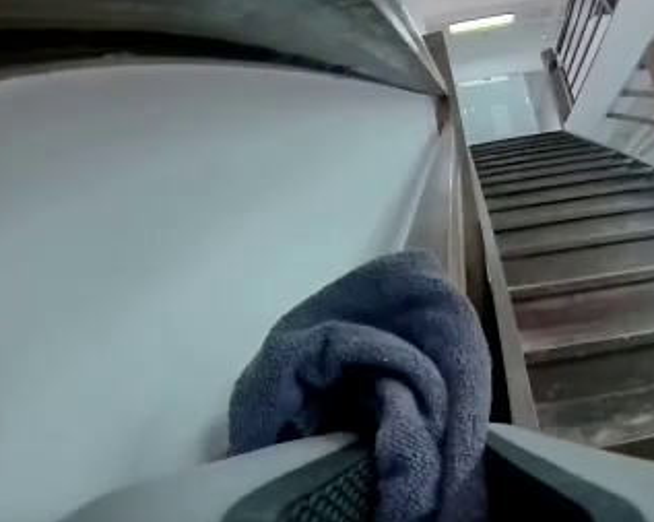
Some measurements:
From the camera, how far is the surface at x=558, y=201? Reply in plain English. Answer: Looking through the camera, the surface at x=558, y=201 is about 135.9 cm away.
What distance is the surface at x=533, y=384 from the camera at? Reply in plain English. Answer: Looking through the camera, the surface at x=533, y=384 is about 62.5 cm away.
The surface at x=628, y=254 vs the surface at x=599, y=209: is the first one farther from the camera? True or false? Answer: False
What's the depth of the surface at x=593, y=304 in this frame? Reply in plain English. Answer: In camera coordinates, the surface at x=593, y=304 has a depth of 72.4 cm.
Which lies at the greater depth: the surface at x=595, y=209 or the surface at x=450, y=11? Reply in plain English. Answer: Of the surface at x=595, y=209 and the surface at x=450, y=11, the one sitting further away is the surface at x=450, y=11.
